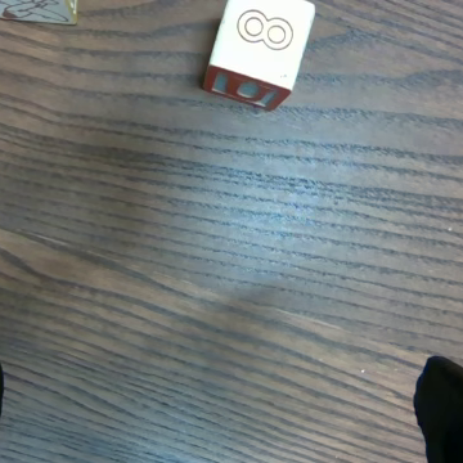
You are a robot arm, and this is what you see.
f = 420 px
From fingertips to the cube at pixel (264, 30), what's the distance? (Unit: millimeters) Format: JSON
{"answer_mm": 113}
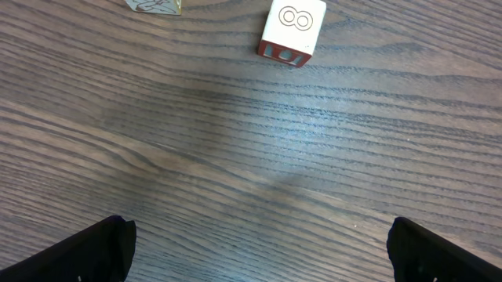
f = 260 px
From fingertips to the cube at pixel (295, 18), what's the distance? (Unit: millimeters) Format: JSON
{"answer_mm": 113}
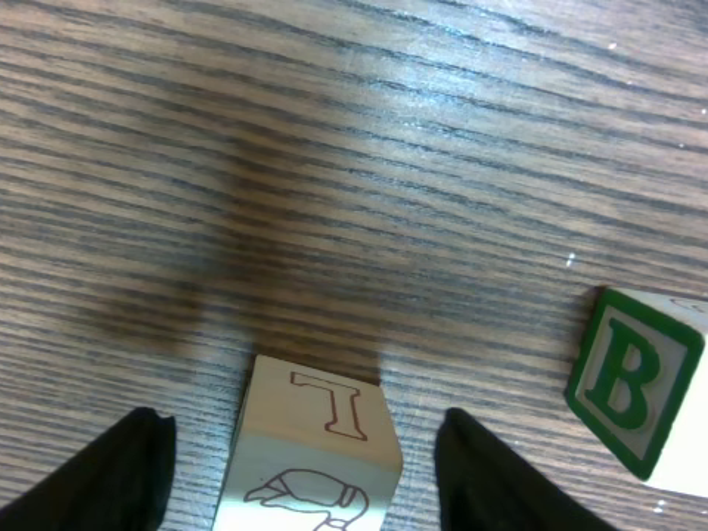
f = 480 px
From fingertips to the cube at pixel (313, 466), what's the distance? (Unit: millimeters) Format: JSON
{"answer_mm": 12}
